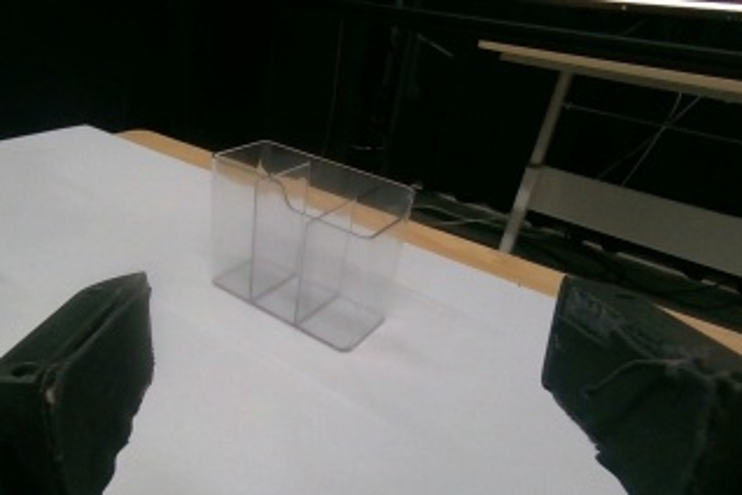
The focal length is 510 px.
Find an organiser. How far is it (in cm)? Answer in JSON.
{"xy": [306, 239], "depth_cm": 31.5}
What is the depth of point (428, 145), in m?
2.165
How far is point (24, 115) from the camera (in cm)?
122.1
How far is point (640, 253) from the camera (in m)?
1.865
